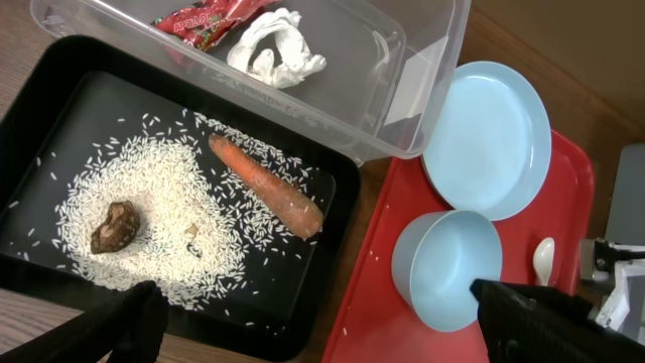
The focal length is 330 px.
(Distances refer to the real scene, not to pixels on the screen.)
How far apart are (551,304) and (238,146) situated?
0.31m

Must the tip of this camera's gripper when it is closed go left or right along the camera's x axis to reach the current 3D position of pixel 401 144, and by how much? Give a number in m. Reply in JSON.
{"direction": "right", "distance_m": 0.067}

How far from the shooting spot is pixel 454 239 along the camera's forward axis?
1.219 ft

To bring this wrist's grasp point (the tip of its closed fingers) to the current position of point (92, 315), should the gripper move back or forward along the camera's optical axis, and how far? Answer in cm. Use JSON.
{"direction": "back", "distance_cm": 2.4}

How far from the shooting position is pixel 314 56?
32.0cm

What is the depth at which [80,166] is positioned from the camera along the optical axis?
0.884 ft

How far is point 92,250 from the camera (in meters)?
0.25

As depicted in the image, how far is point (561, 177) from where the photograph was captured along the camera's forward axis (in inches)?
17.66

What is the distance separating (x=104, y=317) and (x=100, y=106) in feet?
0.89

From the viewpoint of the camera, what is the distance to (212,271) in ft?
0.96

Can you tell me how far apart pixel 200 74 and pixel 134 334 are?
217mm

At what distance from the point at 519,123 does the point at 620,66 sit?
0.580 ft

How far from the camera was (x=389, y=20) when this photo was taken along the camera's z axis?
1.213 ft

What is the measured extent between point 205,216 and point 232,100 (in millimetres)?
106

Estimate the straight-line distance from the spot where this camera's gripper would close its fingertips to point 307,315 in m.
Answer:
0.22

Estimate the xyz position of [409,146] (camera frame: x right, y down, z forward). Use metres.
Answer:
(0.069, -0.029, 0.259)

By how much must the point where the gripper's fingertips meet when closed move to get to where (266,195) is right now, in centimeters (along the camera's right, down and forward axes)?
(-5.0, -2.3, 19.9)

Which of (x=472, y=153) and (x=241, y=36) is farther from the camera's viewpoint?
(x=472, y=153)

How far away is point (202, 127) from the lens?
304 millimetres

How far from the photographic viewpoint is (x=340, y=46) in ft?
1.18

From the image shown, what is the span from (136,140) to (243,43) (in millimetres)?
129

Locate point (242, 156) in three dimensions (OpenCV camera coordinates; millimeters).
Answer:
(-73, -23, 295)

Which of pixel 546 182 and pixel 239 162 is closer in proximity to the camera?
pixel 239 162

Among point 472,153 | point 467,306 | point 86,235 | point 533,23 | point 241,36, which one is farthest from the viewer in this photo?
point 533,23

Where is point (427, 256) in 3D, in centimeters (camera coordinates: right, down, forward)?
(11.7, 8.2, 36.3)

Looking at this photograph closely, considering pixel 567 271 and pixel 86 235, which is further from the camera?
pixel 567 271

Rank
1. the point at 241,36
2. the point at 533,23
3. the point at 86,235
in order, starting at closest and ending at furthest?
the point at 86,235 < the point at 241,36 < the point at 533,23
